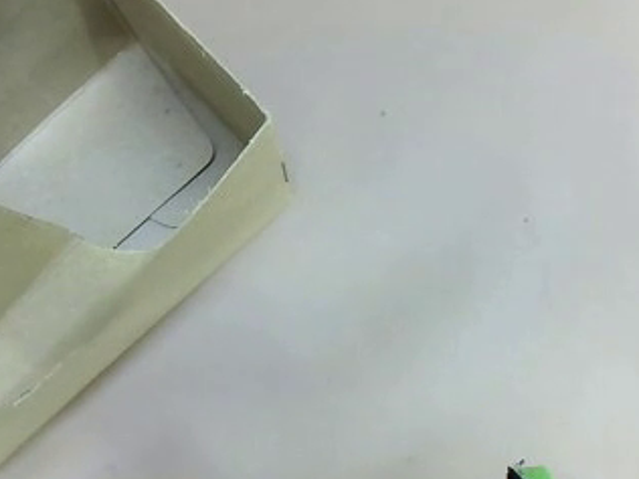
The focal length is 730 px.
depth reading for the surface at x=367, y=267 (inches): 9.5
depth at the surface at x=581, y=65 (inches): 9.9
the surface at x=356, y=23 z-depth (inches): 10.1
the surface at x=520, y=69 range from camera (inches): 9.9
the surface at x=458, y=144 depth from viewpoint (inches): 9.7
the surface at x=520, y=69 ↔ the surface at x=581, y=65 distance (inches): 0.9
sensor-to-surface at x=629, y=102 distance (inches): 9.7
